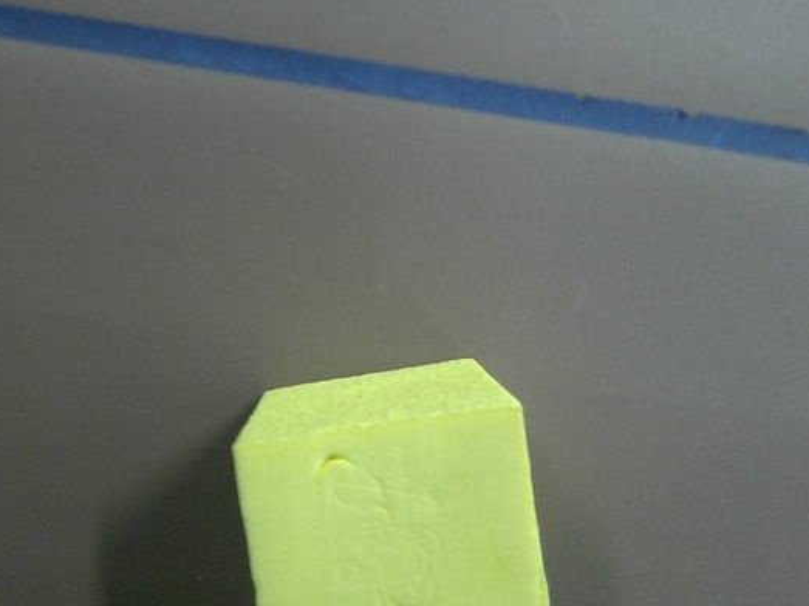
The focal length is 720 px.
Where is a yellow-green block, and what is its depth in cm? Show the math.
Location: (384, 483)
Opposite edges: (244, 518), (529, 478)
Span in the image = √((529 − 244)² + (518 − 478)²) = 288 px
Real span ≈ 5.8 cm
Depth = focal length × real span / span in the image = 720 × 5.8 / 288 = 14.5 cm
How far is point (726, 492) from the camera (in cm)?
20.7
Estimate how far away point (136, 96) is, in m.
0.206
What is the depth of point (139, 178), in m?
0.205
